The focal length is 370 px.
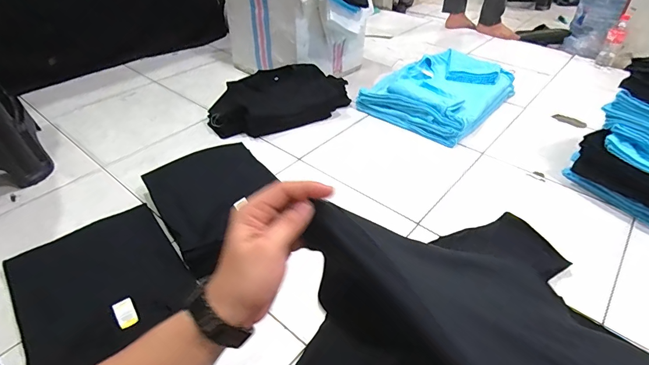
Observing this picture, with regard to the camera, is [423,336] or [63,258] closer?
[423,336]

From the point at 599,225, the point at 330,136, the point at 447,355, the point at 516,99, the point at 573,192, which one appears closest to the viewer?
the point at 447,355

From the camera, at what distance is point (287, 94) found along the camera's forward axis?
135.9 cm

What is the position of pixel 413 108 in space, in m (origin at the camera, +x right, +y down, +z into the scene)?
(0.305, -0.255, 1.282)

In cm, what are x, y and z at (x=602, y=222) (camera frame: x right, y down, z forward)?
(71.0, 10.2, 95.4)

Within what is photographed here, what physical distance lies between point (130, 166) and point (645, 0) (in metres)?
2.35

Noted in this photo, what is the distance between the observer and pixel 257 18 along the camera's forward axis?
144.5cm

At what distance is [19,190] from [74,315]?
57.7cm

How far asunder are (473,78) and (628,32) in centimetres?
99.9

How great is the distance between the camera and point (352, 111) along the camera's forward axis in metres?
1.41

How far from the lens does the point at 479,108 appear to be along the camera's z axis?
1.30 meters

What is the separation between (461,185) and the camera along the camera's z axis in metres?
1.06

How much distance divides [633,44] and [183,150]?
2158 millimetres

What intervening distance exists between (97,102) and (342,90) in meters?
1.00

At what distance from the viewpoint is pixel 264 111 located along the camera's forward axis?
4.353 feet

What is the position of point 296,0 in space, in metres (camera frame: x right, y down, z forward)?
(-0.102, -0.660, 1.355)

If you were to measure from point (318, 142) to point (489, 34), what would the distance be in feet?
5.46

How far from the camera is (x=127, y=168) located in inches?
45.06

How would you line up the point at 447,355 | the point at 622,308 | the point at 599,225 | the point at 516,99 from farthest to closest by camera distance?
the point at 516,99 → the point at 599,225 → the point at 622,308 → the point at 447,355

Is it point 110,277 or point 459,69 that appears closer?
point 110,277

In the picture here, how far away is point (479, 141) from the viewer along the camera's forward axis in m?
1.27

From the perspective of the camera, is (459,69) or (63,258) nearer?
(63,258)

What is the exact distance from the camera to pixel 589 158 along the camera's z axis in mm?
1025
